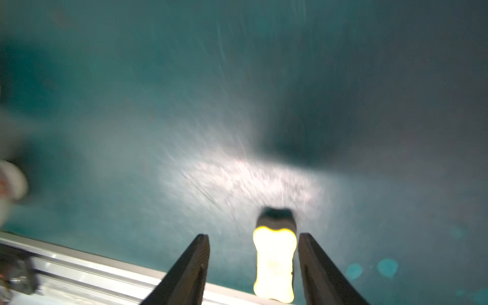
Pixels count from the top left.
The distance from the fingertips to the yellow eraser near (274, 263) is 7.6 cm.
